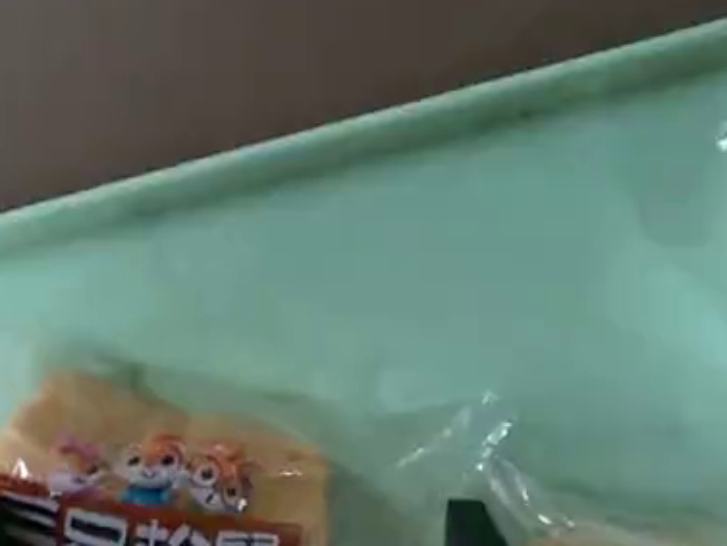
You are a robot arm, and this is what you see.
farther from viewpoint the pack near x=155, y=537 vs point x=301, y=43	Point x=301, y=43.
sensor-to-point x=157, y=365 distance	0.180 meters.
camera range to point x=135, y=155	0.168 meters.
